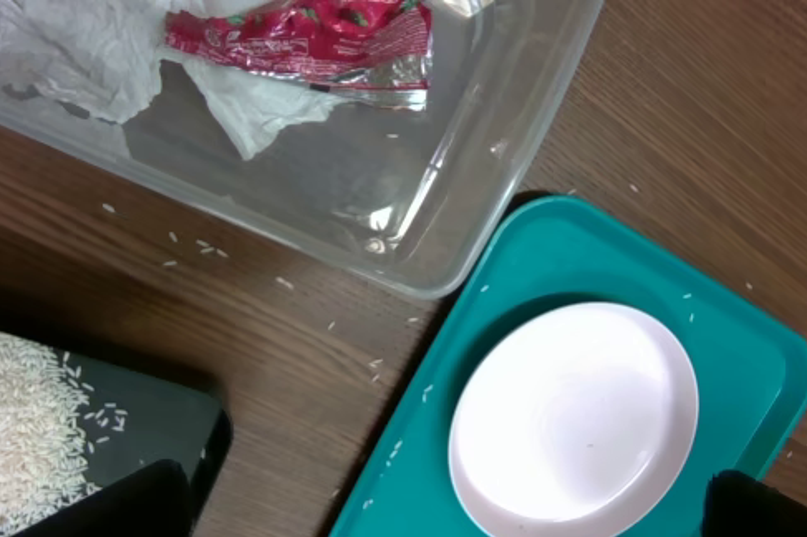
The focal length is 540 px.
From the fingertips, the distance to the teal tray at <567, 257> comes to 28.0 centimeters.
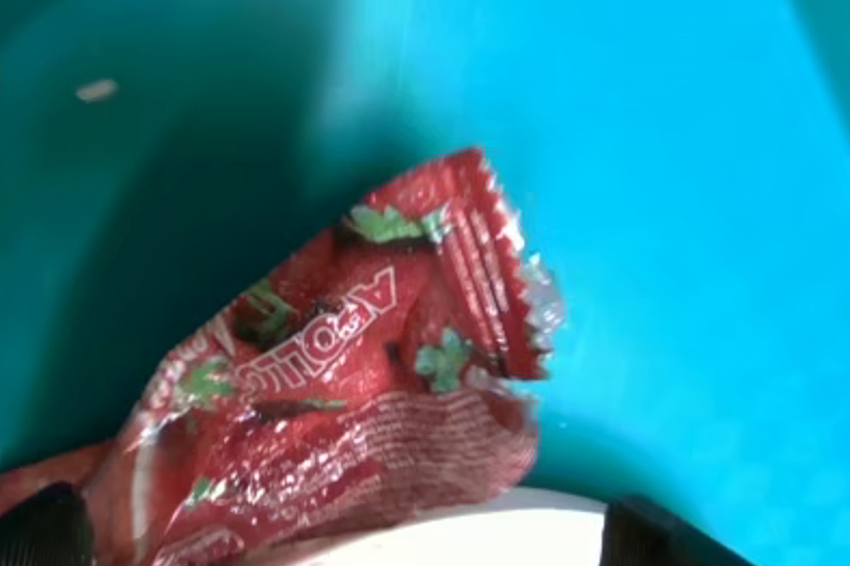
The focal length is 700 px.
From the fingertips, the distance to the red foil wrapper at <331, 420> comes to 2.2 centimeters.
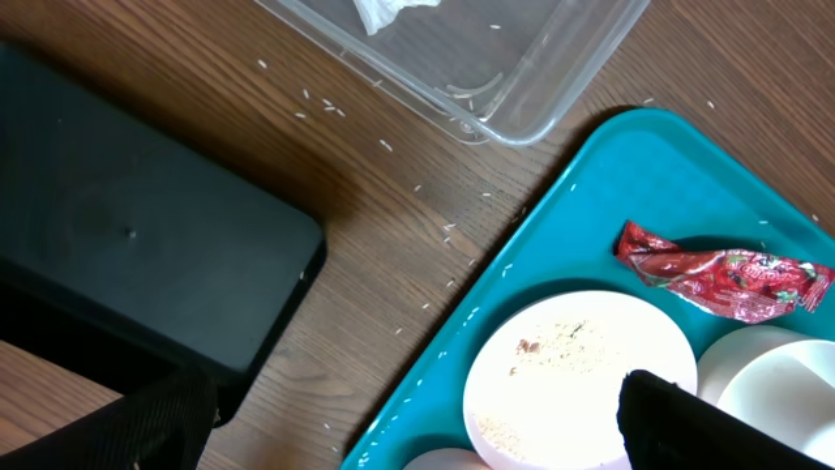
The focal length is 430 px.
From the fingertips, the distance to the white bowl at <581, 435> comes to 33.0 centimeters.
